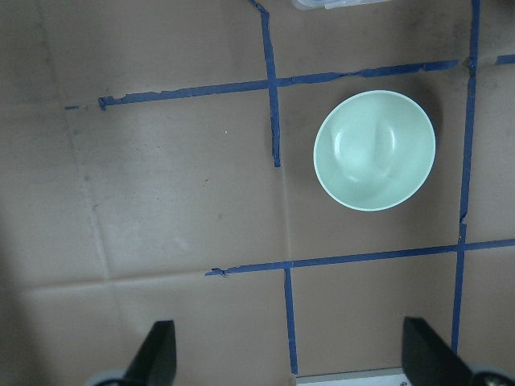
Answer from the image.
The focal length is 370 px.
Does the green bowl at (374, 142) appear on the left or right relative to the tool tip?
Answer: Right, I think.
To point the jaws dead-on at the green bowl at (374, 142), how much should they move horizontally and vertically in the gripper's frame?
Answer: It's 12.8 cm to the right and 9.2 cm up.
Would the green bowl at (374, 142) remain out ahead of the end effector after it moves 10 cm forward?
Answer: yes
